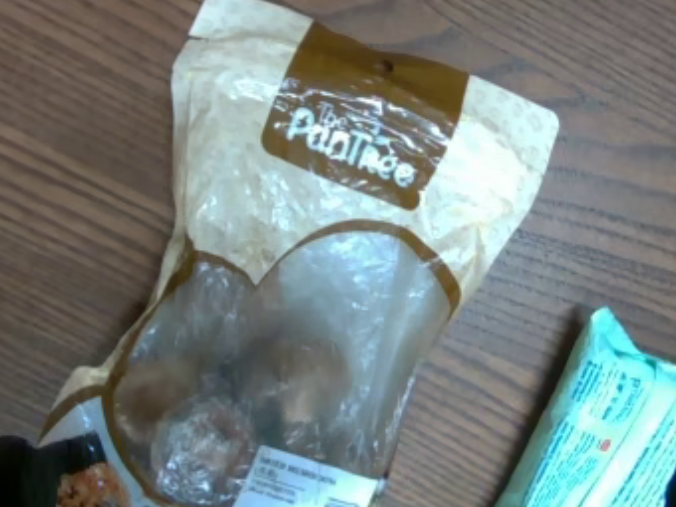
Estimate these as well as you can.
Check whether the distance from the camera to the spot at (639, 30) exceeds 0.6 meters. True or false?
False
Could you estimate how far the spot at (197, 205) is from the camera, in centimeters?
23.7 centimeters
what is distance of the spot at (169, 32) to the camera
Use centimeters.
26.8 centimeters
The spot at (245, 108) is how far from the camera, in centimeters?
24.3 centimeters
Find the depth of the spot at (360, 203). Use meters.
0.253 meters
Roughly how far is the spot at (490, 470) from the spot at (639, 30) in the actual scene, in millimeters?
203 millimeters
